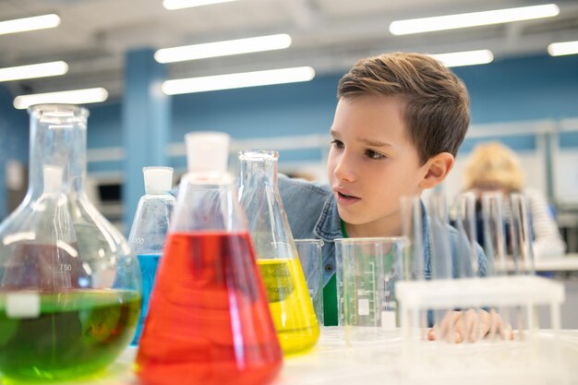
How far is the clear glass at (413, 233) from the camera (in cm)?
46.5
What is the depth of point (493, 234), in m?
0.489
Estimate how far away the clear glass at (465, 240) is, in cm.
49.1
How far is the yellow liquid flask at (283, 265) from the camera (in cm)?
55.4
